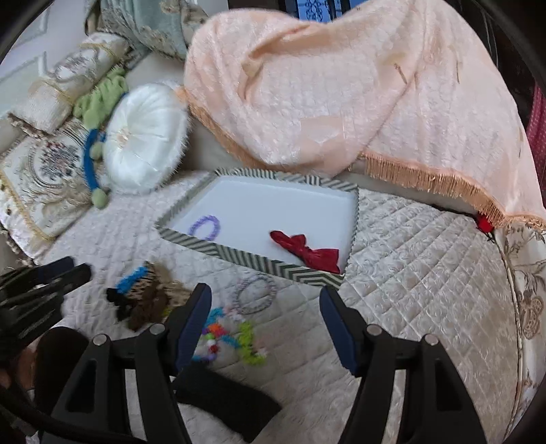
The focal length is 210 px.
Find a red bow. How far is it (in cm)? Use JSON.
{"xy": [305, 247], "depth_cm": 29.4}
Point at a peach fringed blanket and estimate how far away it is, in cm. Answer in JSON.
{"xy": [341, 85], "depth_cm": 34.0}
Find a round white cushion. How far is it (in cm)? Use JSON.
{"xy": [145, 136], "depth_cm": 46.1}
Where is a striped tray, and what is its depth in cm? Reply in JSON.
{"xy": [238, 254], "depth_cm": 28.9}
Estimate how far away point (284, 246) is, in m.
0.312
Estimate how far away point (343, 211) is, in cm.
37.2
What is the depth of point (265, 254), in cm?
31.3
